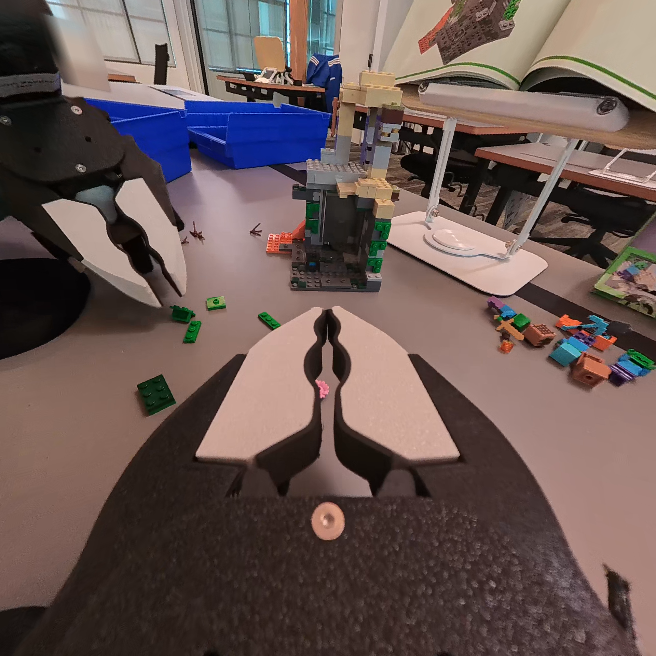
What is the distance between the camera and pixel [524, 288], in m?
Depth: 0.336 meters.
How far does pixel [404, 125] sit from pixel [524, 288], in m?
2.808 meters
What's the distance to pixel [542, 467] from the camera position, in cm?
Roughly 17.3 centimeters.
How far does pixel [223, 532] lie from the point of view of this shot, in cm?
Close to 4.8 centimeters.
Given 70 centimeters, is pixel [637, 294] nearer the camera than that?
Yes
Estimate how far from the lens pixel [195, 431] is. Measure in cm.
The depth is 6.9 centimeters.
